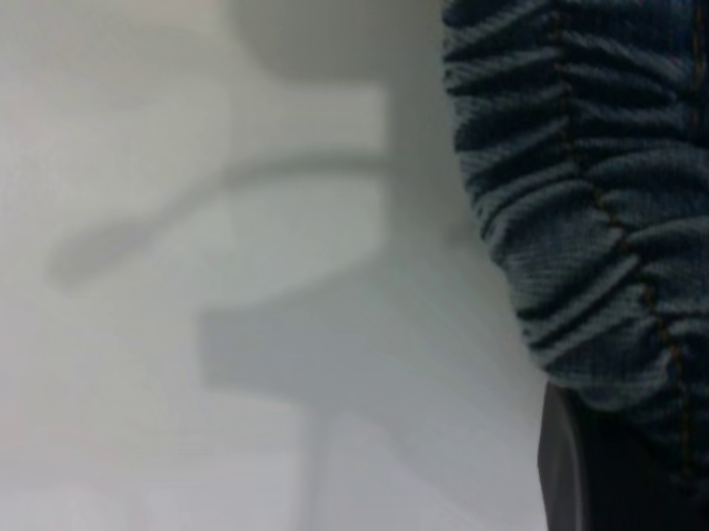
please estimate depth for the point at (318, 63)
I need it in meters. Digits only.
0.150
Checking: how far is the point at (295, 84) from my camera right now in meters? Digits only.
0.150
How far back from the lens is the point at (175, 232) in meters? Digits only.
0.156
